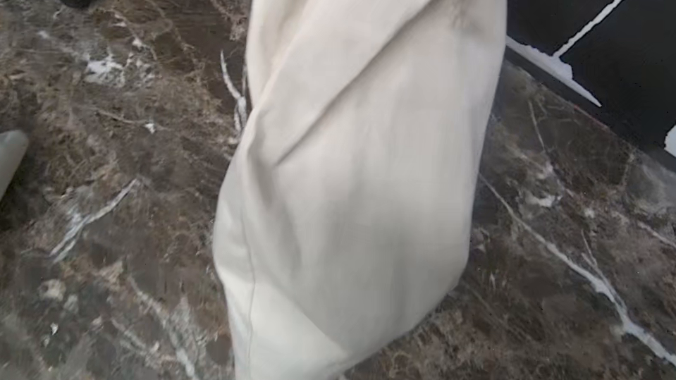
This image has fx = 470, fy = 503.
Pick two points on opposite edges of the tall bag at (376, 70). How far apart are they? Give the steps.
Real size ≈ 10.7 cm
Edges: (246, 46), (495, 92)
Size in the image = √((495 − 246)² + (92 − 46)²) = 253 px
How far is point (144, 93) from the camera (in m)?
0.373
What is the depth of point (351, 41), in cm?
16.9
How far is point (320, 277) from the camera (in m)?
0.233
